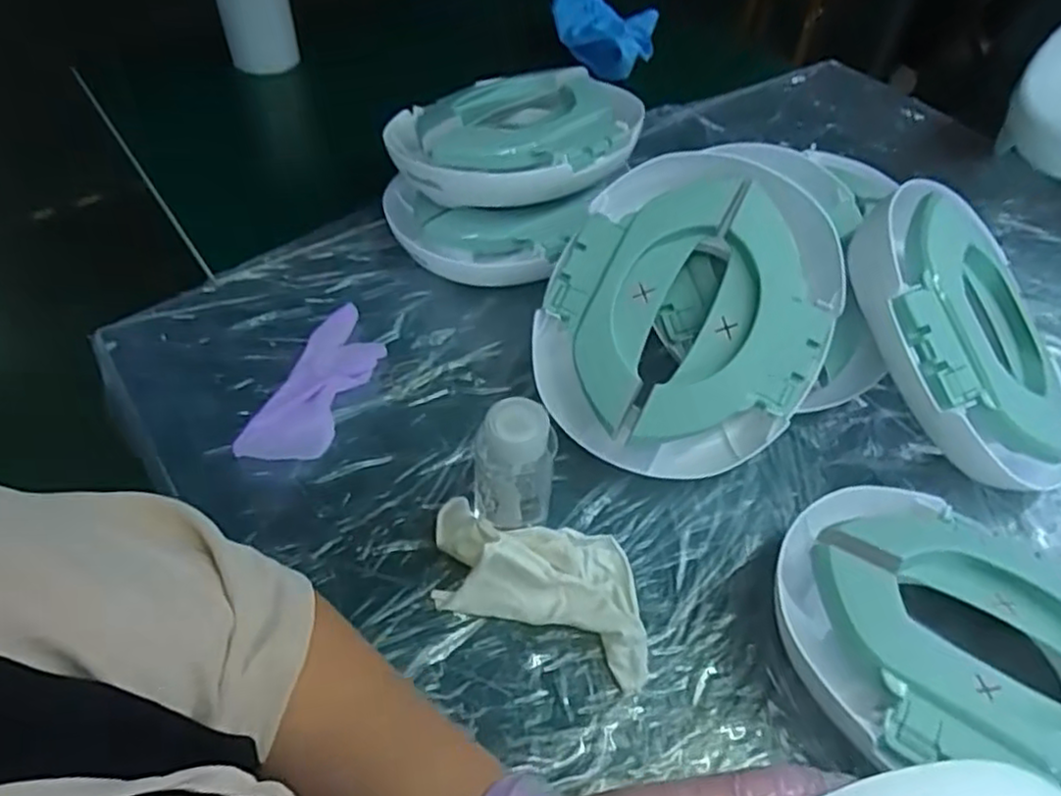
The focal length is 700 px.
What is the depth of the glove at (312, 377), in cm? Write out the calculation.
Edges: (351, 303), (238, 457)
Actual span ≈ 18.4 cm
Span in pixels = sqrt((351 - 238)^2 + (457 - 303)^2) = 191 px
Distance from the camera = focal length * actual span / span in pixels = 700 * 18.4 / 191 = 67.4 cm
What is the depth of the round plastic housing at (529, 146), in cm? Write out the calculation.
Edges: (392, 162), (645, 111)
Actual span ≈ 28.3 cm
Span in pixels = sqrt((645 - 392)^2 + (162 - 111)^2) = 258 px
Distance from the camera = focal length * actual span / span in pixels = 700 * 28.3 / 258 = 76.8 cm
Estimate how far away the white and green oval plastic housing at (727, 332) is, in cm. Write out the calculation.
Edges: (688, 151), (688, 480)
Actual span ≈ 29.6 cm
Span in pixels = 480 - 151 = 329 px
Distance from the camera = focal length * actual span / span in pixels = 700 * 29.6 / 329 = 63.0 cm
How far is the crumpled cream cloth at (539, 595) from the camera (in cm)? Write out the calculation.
Edges: (435, 539), (646, 633)
Actual span ≈ 18.2 cm
Span in pixels = sqrt((646 - 435)^2 + (633 - 539)^2) = 231 px
Distance from the camera = focal length * actual span / span in pixels = 700 * 18.2 / 231 = 55.2 cm
